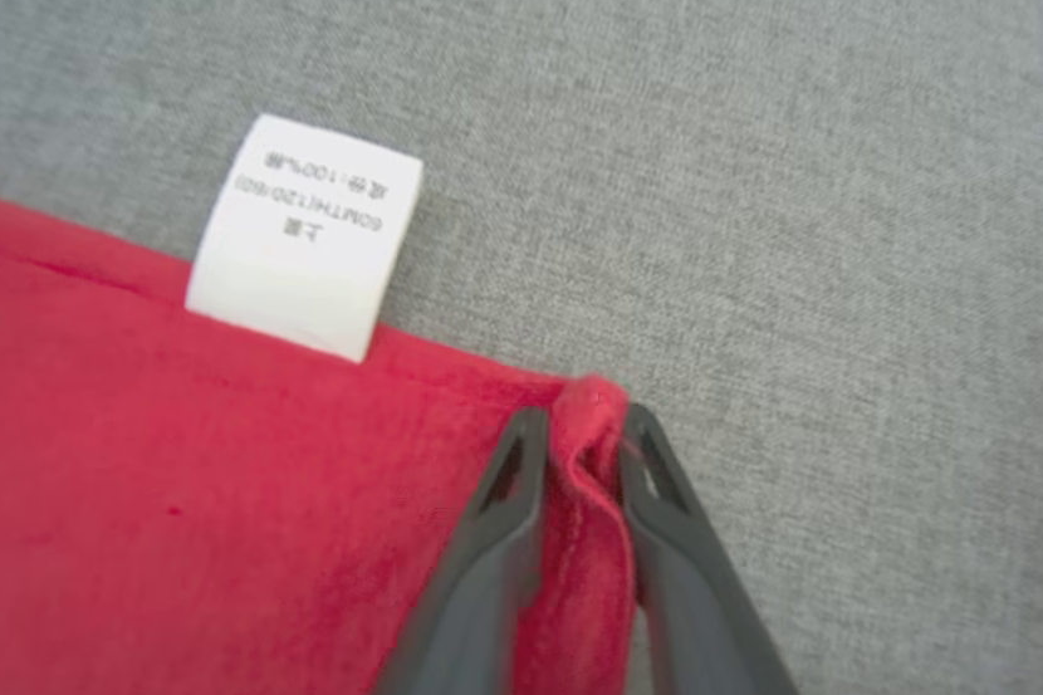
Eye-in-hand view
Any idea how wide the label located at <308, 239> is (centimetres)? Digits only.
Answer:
2.6
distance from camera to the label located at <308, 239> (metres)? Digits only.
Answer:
0.088
